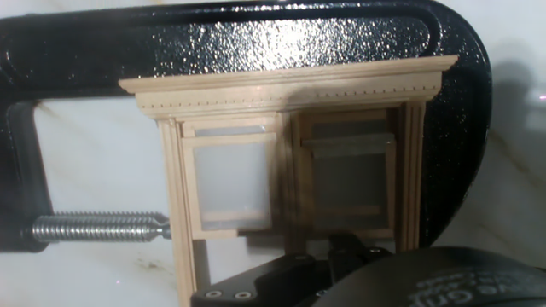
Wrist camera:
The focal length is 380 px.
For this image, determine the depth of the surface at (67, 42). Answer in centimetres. around 20.5 cm
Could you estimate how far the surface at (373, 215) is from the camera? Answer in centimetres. around 21.1 cm
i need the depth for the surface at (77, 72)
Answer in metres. around 0.209 m
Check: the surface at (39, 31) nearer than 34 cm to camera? yes
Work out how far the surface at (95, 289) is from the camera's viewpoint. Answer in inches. around 10.1 in
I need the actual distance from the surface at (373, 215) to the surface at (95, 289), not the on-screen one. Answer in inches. around 7.4 in
